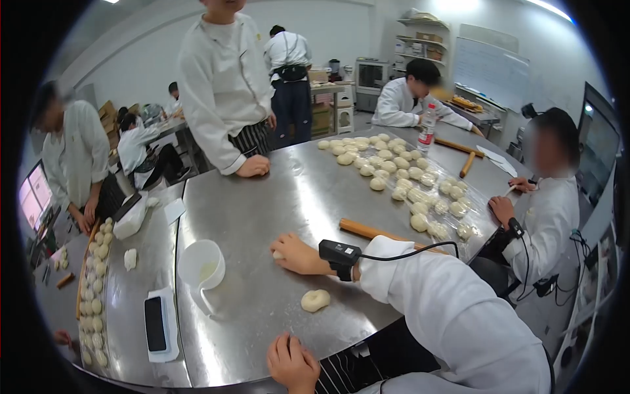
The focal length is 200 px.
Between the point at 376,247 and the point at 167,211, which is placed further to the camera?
the point at 167,211

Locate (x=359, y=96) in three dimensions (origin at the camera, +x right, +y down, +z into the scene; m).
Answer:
(0.640, -1.833, 3.194)

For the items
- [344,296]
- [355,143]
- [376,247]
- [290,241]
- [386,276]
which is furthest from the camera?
[355,143]

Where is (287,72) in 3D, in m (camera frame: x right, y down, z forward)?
(-0.297, -1.053, 1.408)

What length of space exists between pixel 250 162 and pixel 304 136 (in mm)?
1354

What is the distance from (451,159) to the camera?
998 mm

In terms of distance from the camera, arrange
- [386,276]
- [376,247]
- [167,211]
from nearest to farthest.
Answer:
1. [386,276]
2. [376,247]
3. [167,211]

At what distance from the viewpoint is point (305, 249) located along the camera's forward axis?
0.41 m

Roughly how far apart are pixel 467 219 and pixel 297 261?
51.1 cm

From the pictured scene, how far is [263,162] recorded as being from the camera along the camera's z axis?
0.69 meters

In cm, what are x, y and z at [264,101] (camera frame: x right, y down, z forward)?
(-24.4, -40.8, 73.7)

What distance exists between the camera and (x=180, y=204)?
0.60 metres

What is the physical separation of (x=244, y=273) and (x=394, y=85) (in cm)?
122.7

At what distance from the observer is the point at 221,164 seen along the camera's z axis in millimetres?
638

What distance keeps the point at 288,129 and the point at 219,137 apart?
134.3cm

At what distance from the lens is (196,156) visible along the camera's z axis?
1924 millimetres

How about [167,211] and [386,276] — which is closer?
[386,276]

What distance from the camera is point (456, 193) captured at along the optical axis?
0.57m

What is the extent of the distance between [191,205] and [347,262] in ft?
1.92

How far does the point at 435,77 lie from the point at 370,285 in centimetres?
114.1

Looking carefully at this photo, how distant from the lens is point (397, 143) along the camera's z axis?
2.705 ft

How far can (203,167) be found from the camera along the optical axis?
1.84m
